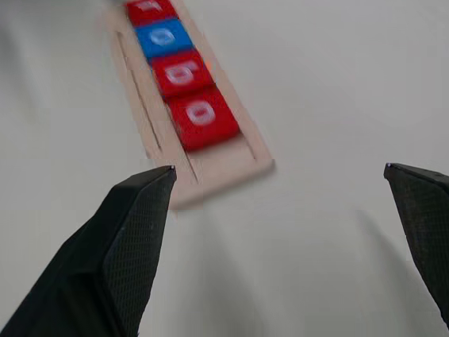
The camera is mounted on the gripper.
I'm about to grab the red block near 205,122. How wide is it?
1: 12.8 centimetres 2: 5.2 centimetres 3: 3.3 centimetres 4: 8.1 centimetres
3
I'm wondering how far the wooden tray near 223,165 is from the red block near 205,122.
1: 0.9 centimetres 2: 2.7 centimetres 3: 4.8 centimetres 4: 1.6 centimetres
2
